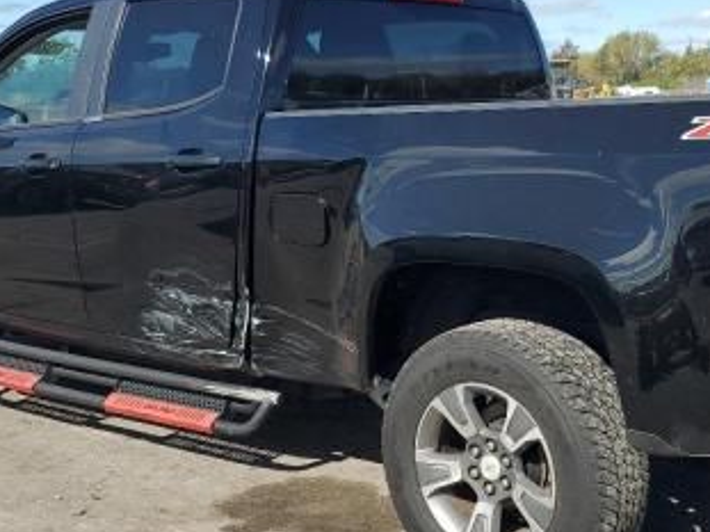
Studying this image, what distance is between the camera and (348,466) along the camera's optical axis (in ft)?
16.2

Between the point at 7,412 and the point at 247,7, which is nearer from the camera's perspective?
the point at 247,7

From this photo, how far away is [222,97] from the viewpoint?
420 cm

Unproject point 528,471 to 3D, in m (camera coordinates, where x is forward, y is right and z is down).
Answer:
(3.41, 0.52, 0.61)

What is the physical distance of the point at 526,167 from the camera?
3.23m

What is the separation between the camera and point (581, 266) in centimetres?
310

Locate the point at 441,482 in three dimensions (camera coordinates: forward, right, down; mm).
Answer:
(3530, 266, 666)

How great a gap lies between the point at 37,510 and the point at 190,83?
1.71 m

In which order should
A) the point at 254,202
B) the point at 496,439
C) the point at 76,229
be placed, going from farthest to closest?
1. the point at 76,229
2. the point at 254,202
3. the point at 496,439

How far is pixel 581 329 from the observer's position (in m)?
3.50

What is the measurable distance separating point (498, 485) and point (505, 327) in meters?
0.47

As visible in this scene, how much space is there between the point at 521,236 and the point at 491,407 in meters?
0.58

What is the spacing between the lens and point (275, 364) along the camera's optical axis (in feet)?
13.5

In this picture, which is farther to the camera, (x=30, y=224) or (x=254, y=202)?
(x=30, y=224)

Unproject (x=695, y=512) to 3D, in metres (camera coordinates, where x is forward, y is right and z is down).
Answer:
(4.18, 1.26, 0.92)

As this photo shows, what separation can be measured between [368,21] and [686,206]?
193cm

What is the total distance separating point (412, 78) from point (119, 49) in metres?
1.17

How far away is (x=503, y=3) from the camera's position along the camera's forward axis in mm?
5189

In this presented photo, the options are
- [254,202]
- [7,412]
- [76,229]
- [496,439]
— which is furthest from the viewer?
[7,412]

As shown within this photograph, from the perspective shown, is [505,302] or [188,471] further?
[188,471]

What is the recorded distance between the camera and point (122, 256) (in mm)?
4549

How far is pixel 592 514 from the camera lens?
314 centimetres

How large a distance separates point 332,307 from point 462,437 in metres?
0.63
